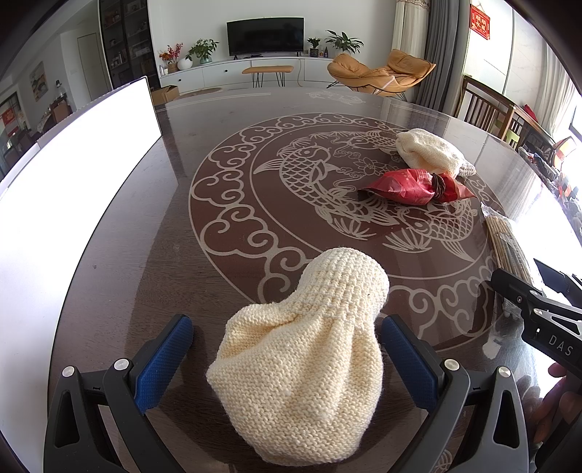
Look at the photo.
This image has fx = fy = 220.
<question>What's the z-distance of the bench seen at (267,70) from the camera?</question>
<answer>approximately 163.4 cm</answer>
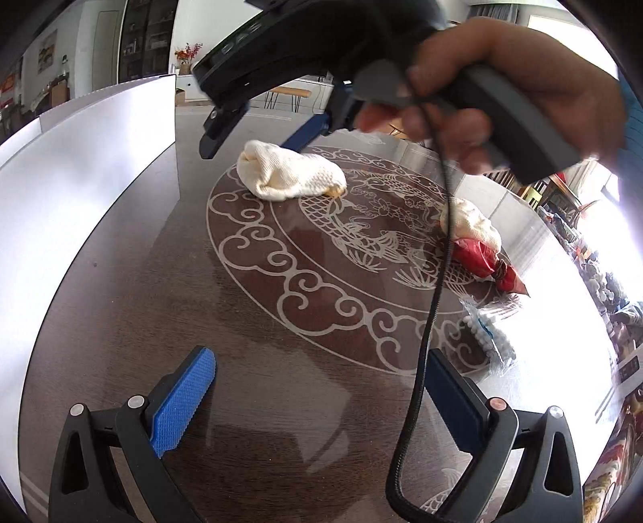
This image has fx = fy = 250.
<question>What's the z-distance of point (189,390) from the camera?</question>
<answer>approximately 8.3 cm</answer>
